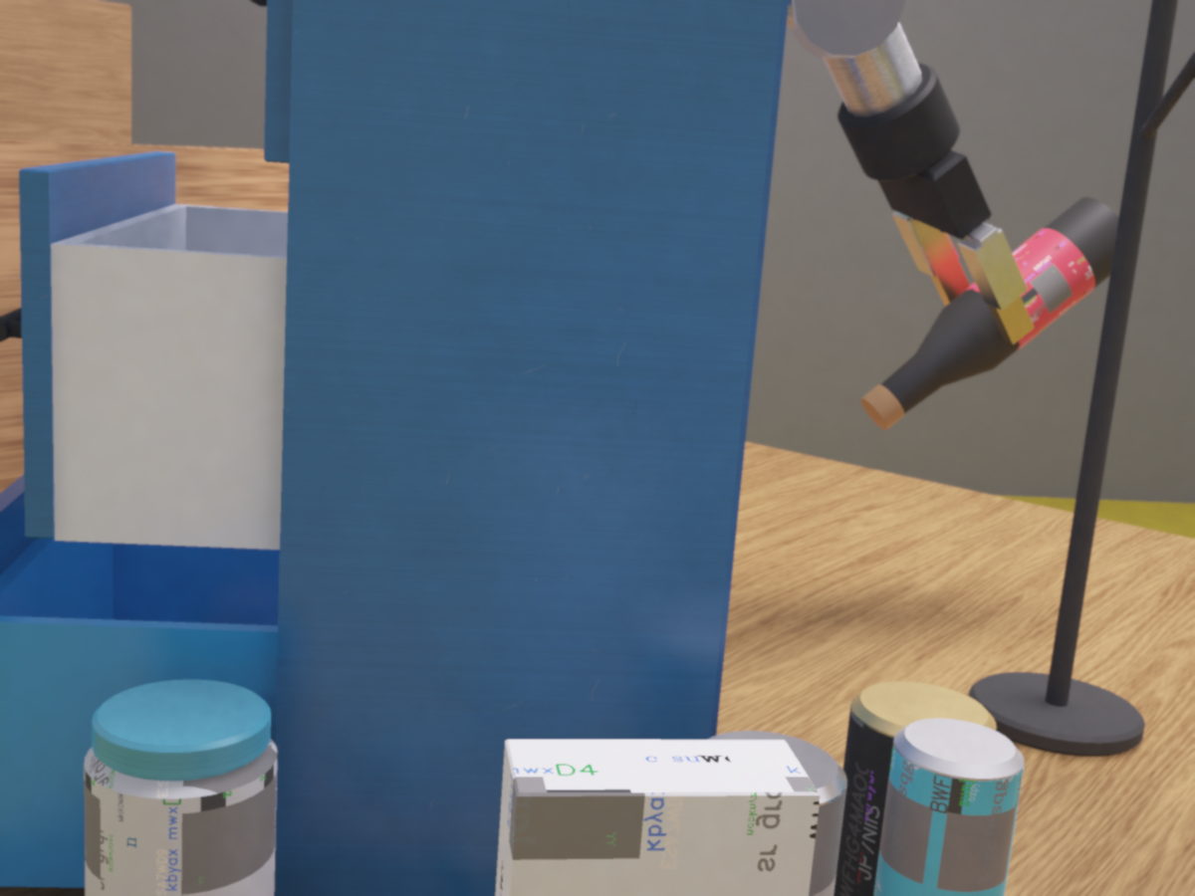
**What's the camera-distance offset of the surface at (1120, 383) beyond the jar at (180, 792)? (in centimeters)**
It's 372.1 centimetres deeper.

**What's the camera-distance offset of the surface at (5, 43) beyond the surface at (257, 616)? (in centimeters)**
It's 141.7 centimetres deeper.

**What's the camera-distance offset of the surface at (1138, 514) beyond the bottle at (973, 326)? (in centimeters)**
It's 316.0 centimetres deeper.

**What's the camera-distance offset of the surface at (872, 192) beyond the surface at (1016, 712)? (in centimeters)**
It's 311.1 centimetres deeper.

